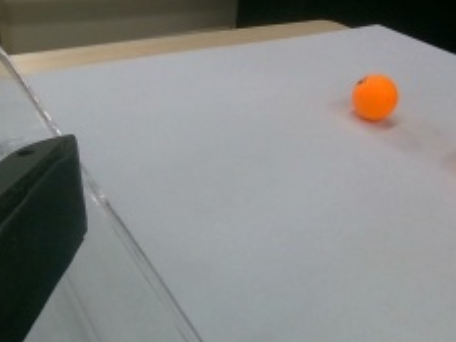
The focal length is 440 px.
[request] For my lab report, what is the width of the orange ball near (375,90)?
[reply] around 3.8 cm
[request] How far off is the orange ball near (375,90) from whoever took this picture?
[reply] around 37.9 cm
